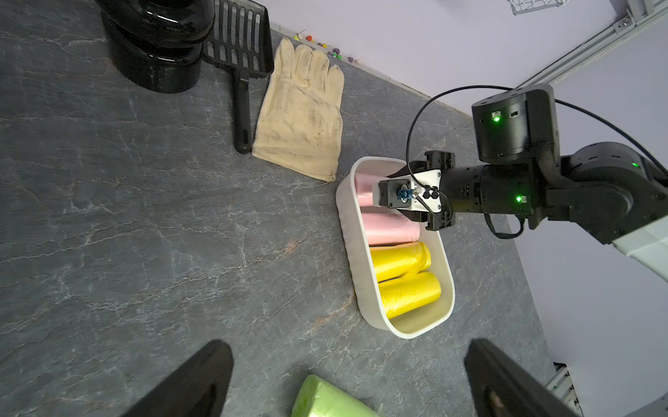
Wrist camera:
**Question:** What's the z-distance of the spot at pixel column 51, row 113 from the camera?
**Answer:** 255 millimeters.

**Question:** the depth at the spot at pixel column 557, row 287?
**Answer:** 644 millimeters.

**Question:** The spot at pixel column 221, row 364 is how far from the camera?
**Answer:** 91 millimeters.

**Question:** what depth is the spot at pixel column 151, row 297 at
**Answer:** 250 millimeters.

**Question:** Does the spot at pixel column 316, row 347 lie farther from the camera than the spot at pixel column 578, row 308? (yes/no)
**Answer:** No.

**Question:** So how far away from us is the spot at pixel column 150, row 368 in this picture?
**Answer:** 234 millimeters.

